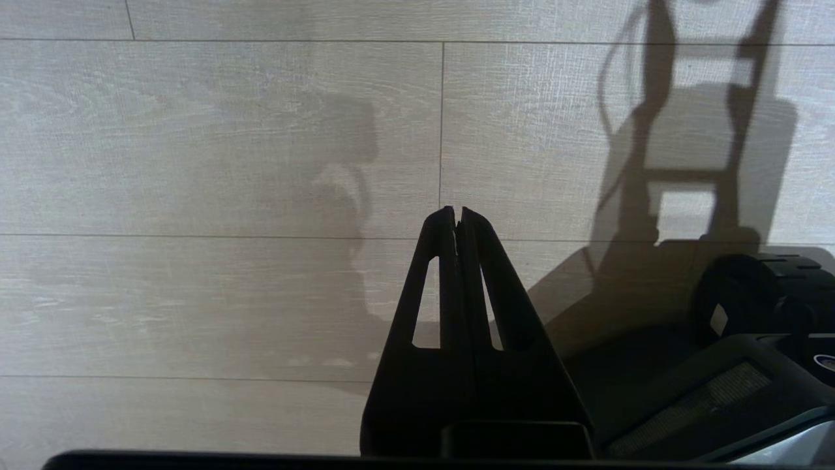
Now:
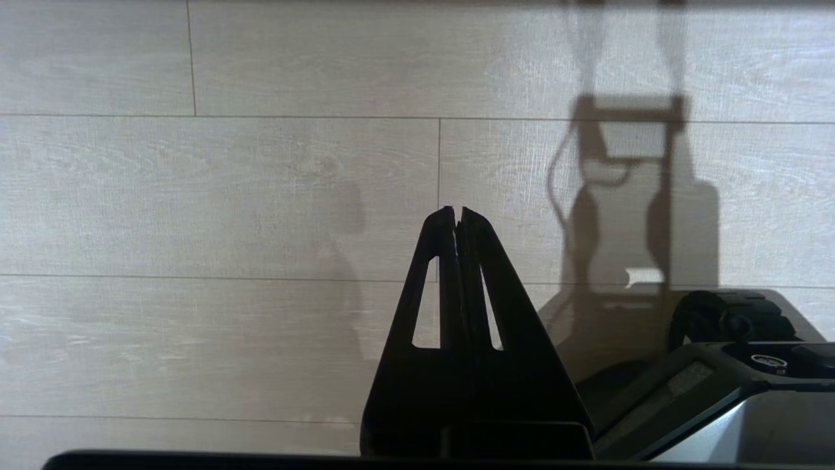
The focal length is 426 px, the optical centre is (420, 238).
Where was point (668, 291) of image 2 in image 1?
[701, 249]
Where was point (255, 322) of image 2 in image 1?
[236, 283]
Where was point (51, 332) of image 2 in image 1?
[13, 294]
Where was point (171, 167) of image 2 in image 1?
[115, 107]
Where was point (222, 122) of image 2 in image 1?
[169, 48]
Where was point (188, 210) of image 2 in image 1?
[143, 159]
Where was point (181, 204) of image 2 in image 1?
[134, 152]
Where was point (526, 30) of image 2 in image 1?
out of view
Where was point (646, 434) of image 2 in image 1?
[679, 445]
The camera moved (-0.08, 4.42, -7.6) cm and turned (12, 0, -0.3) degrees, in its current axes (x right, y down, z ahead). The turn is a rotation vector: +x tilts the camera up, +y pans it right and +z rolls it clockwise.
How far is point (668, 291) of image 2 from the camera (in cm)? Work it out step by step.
In image 1: (701, 249)
Lens distortion: small
With the camera's turn undone = (701, 249) rotated by (-12, 0, 0.3) degrees = (709, 342)
Disparity in y = 342 - 291 = 51 px
Pixels from centre = 342 - 238 = 104 px
Depth = (focal length × move down - pixels from centre × move ahead) / disparity = (426 × 4.42 - 104 × (-7.6)) / 51 = (1882.92 - (-790.4)) / 51 = 2673.32 / 51 = 52.4 cm
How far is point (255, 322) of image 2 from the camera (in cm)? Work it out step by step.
In image 1: (236, 283)
Lens distortion: small
With the camera's turn undone = (236, 283) rotated by (-12, 0, 0.3) degrees = (227, 376)
Disparity in y = 376 - 322 = 54 px
Pixels from centre = 376 - 238 = 138 px
Depth = (focal length × move down - pixels from centre × move ahead) / disparity = (426 × 4.42 - 138 × (-7.6)) / 54 = (1882.92 - (-1048.8)) / 54 = 2931.72 / 54 = 54.3 cm
